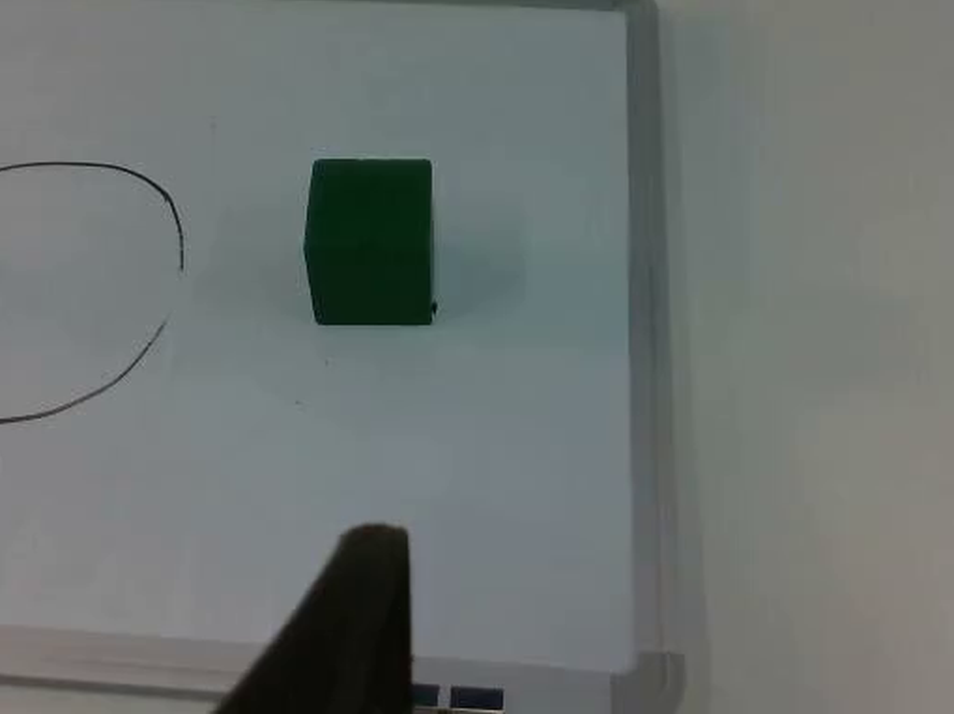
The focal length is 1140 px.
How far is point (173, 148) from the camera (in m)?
0.542
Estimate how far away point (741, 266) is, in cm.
49.1
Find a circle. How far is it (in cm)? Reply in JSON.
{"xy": [17, 288], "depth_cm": 48.9}
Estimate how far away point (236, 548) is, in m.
0.407
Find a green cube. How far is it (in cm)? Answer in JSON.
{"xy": [367, 245], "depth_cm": 43.1}
